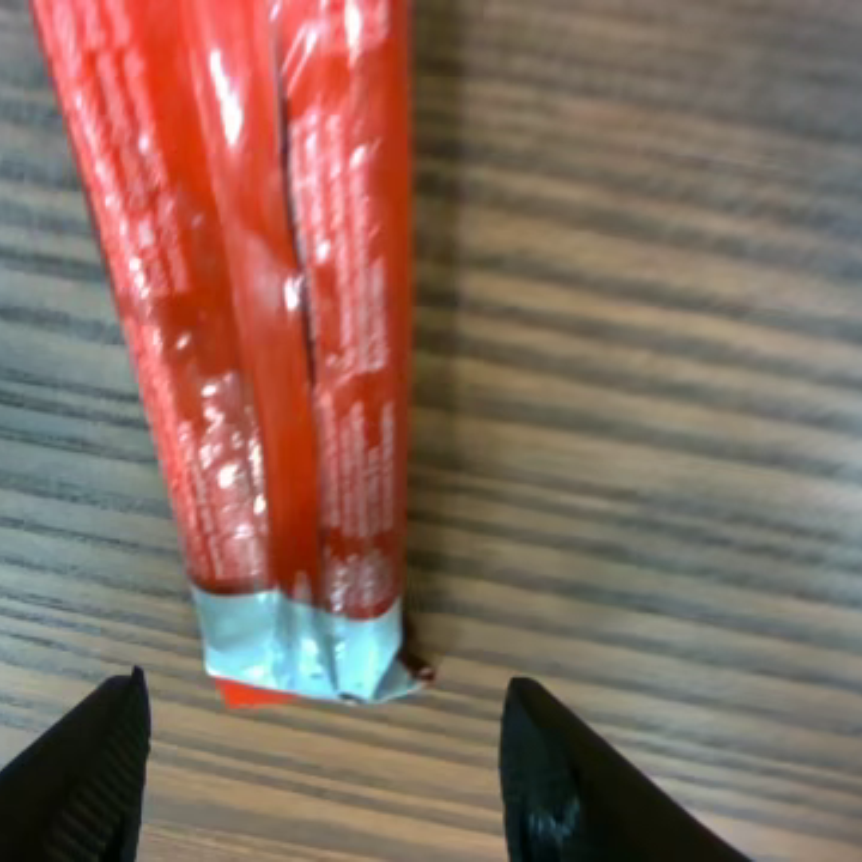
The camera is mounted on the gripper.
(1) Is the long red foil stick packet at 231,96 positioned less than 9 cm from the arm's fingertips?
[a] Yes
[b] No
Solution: [a] Yes
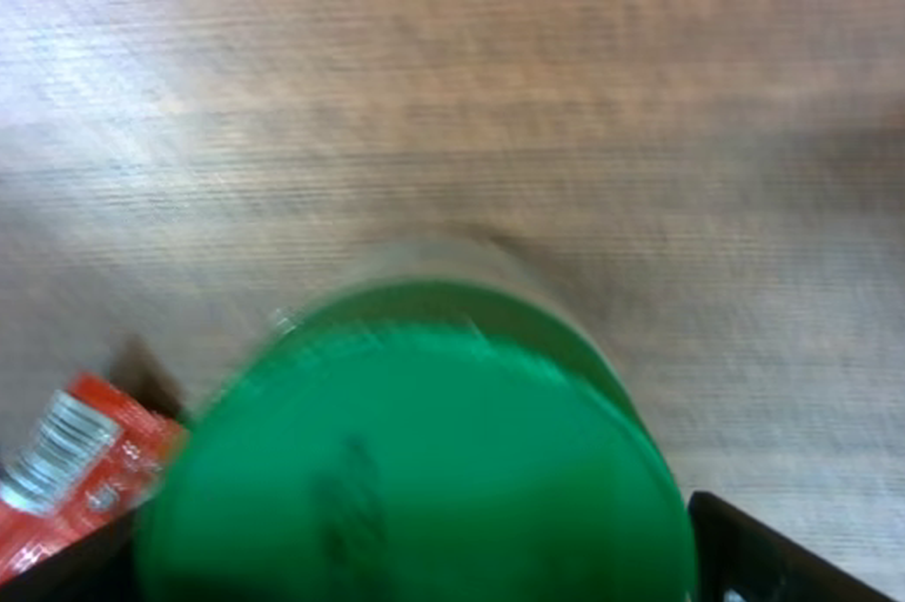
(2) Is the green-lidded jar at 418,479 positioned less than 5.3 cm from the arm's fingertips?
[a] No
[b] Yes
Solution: [b] Yes
